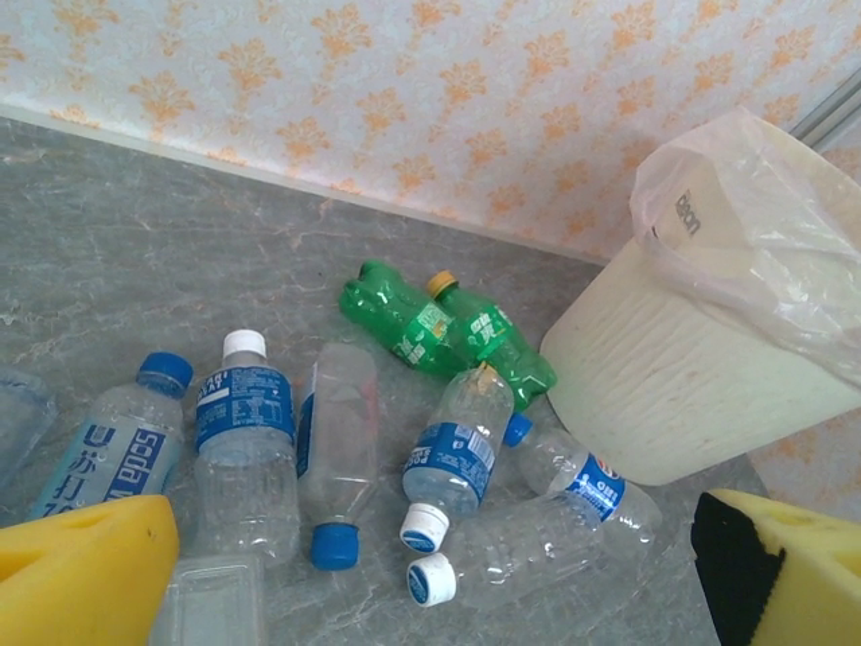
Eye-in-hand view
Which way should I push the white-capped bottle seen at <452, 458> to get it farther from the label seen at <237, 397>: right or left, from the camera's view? Right.
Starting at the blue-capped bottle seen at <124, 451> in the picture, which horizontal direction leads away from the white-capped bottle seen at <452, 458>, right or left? Left.
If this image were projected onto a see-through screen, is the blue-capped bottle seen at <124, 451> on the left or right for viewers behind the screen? Right.
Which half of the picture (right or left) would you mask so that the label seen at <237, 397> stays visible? Right.
